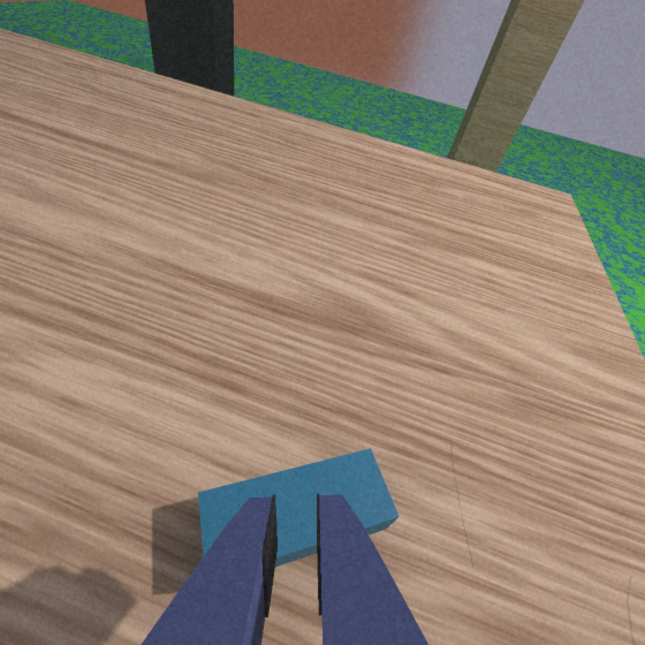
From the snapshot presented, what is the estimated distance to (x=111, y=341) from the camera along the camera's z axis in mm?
224

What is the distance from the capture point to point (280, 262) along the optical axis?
30.7cm

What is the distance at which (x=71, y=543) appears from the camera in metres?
0.15

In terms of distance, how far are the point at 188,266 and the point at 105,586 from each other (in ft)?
0.68

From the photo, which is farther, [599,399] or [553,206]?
[553,206]

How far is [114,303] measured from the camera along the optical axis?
0.806 ft

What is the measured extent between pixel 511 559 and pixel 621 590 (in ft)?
0.18

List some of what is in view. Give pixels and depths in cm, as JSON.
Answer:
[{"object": "block", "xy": [301, 501], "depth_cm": 15.9}]

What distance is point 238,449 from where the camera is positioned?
0.626 ft

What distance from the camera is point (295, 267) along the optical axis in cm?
30.5

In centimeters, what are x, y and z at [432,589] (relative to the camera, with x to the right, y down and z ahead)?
(4.9, 12.0, 16.2)

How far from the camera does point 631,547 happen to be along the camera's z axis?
18.9 centimetres

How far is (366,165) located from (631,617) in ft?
1.57

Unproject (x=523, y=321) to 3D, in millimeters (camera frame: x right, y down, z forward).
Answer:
(171, 0, 306)

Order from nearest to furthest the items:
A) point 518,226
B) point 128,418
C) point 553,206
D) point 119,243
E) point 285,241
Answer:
point 128,418 < point 119,243 < point 285,241 < point 518,226 < point 553,206

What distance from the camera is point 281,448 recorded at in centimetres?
19.5

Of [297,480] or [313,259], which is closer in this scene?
[297,480]

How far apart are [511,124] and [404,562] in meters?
1.21
